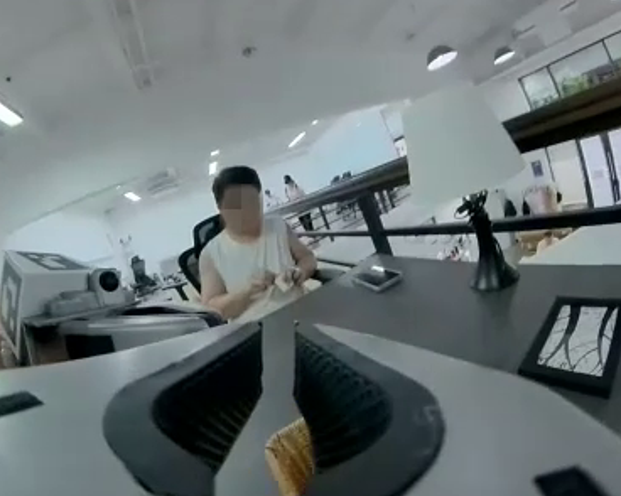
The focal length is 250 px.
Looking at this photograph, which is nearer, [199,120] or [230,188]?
[230,188]

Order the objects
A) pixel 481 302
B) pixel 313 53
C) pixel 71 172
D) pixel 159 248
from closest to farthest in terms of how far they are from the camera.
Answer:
pixel 481 302 → pixel 71 172 → pixel 313 53 → pixel 159 248

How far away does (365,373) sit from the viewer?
7.7 centimetres

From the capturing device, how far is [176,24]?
2002 mm

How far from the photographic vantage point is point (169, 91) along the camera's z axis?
2814mm

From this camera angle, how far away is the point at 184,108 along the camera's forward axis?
2.963m

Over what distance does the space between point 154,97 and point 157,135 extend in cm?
56.8

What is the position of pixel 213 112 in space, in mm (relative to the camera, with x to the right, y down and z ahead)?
(-1359, -1900, 3122)

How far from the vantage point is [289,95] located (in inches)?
134.51

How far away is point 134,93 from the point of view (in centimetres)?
264.3

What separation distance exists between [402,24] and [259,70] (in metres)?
2.690

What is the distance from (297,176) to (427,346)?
5440mm

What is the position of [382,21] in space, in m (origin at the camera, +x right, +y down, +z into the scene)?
(1.284, -3.616, 3.166)

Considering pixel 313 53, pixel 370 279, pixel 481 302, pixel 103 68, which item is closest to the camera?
pixel 481 302

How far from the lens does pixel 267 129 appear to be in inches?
136.51

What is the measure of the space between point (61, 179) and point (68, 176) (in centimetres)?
12.1

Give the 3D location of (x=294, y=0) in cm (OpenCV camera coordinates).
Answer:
(-12.7, -312.4, 236.7)

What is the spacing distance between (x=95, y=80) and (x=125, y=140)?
0.920 meters

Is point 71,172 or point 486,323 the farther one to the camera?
point 71,172

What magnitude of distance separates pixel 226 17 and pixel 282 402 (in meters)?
3.679

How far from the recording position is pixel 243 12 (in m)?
2.280

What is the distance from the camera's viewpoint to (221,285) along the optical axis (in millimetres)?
1104

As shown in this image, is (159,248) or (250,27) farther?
(159,248)
